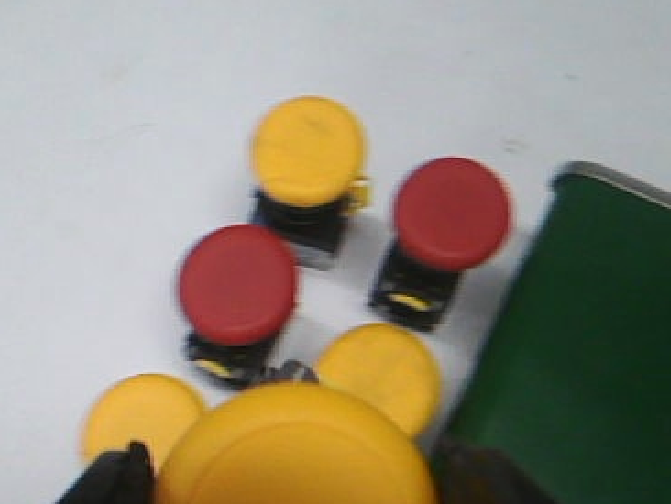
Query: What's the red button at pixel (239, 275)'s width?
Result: 36 millimeters
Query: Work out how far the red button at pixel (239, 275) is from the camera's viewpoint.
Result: Depth: 275 millimeters.
